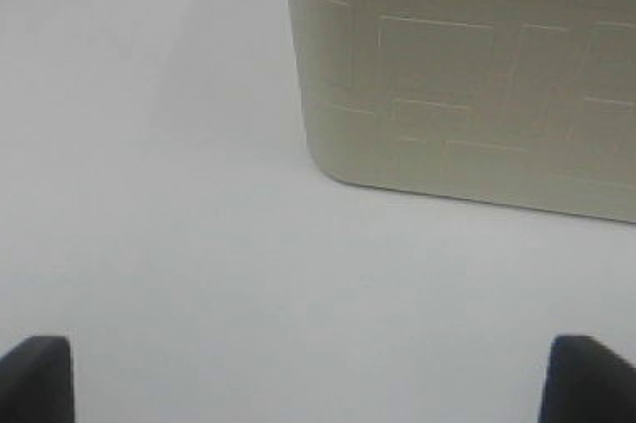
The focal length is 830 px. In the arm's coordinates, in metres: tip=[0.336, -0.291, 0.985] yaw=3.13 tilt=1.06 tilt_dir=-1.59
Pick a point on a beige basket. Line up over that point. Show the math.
Beige basket: pixel (524, 91)
Going straight down, the gripper lands: below the image
Error right in the image: about 0.101 m
Error up in the image: about 0.208 m
Image right, in the arm's axes = (cos(yaw), sin(yaw)) = (cos(3.13), sin(3.13)) = (-1.000, 0.012)
Image up, in the arm's axes = (-sin(yaw), cos(yaw)) = (-0.012, -1.000)
Move = error right * image right + error up * image up = 0.101 * (-1.000, 0.012) + 0.208 * (-0.012, -1.000) = (-0.103, -0.207) m
Target = tip + move = (0.336, -0.291) + (-0.103, -0.207) = (0.233, -0.498) m
Distance to move = sqrt((-0.103)^2 + (-0.207)^2) = 0.231 m
Lined up before moving (within 0.02 m)? 0.231 >= 0.02, so no
